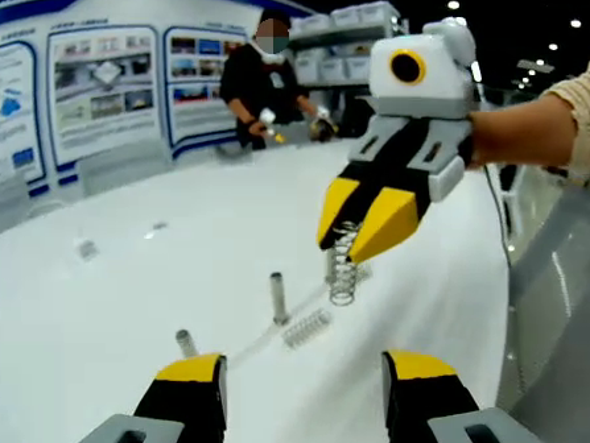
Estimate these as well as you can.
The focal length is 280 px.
Q: which of the spot at 496,265 and the spot at 143,59 does the camera see from farther away
A: spot at 143,59
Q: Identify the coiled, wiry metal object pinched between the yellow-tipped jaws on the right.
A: It is a metal coil spring.
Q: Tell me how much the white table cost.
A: I can't tell what the table cost from a photo.
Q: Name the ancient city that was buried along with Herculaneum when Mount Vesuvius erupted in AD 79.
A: The city was Pompeii.
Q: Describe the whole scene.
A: A hand-held gripper with yellow tips is holding a metal item above a white table, where small metal parts are lying or standing. Two more yellow jaw tips show at the bottom edge. In the background, a person in dark clothing stands near wall posters and a shelf of light-coloured bins.
Q: From where this photo was taken, how far away is the spot at 279,285, in centimetres? Just the number.
A: 25.2
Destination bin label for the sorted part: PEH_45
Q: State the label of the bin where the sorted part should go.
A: The sorted part should go in the bin labelled PEH_45.
Q: camera-to-spot at 295,185 minus camera-to-loose spring at pixel 305,324, in centimetres? Just the number.
A: 49.9
